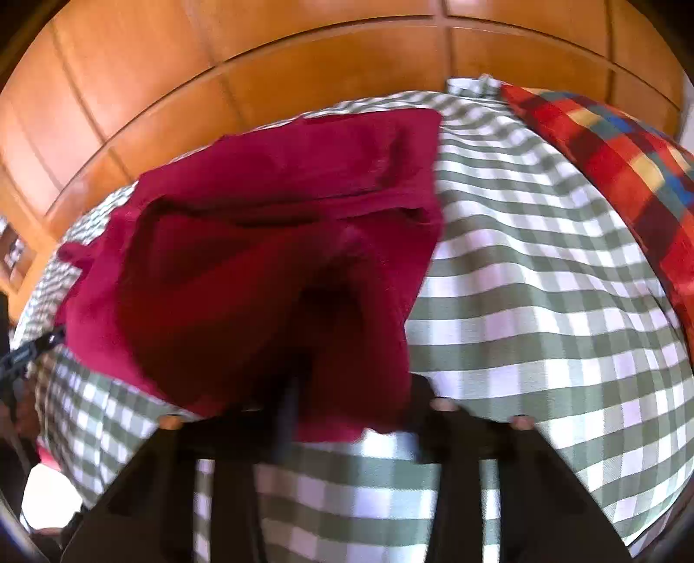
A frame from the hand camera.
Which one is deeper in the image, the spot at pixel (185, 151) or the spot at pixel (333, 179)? That would be the spot at pixel (185, 151).
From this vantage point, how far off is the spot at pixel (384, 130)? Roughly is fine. About 8 inches from the camera.
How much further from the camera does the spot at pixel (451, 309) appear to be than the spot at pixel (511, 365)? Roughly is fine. It's 1 inch deeper.
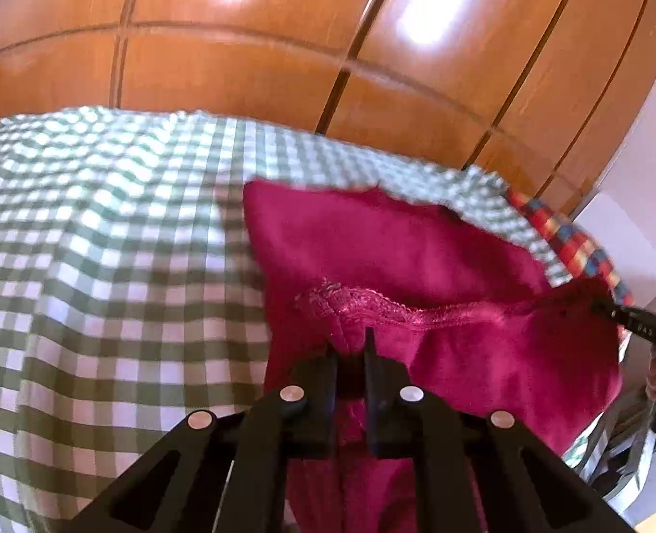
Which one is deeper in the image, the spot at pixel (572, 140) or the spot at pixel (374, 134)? That would be the spot at pixel (572, 140).
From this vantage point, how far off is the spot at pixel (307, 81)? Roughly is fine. About 17 inches from the camera.
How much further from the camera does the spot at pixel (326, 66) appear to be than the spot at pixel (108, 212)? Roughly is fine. It's 9 inches deeper.
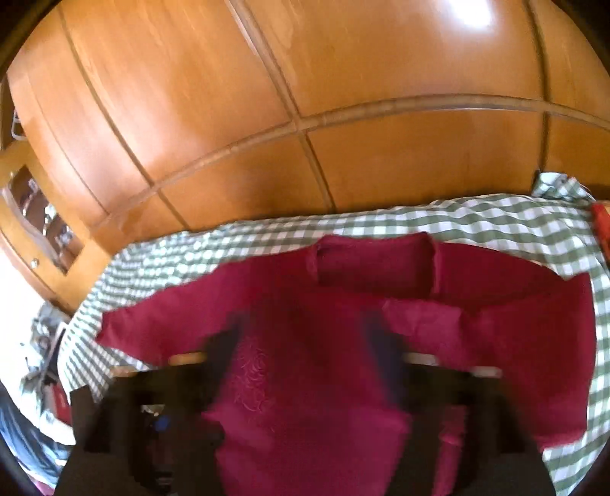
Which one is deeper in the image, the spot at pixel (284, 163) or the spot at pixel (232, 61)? That would be the spot at pixel (284, 163).
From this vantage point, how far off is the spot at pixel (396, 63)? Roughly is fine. About 8 inches from the camera.
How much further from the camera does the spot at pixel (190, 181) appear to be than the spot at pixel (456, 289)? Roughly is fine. It's 10 inches deeper.
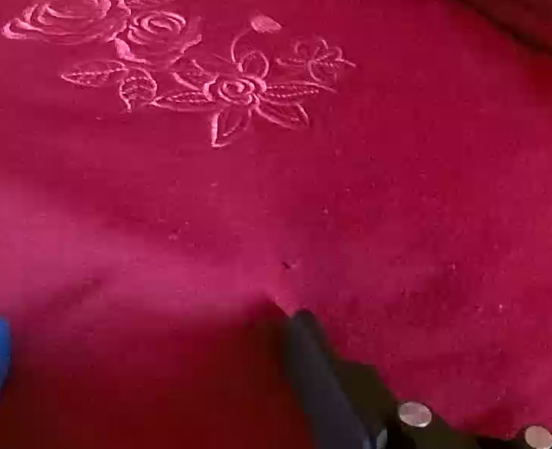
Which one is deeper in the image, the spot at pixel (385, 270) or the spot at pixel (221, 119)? That would be the spot at pixel (221, 119).
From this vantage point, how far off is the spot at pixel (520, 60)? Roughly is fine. About 9 inches from the camera.
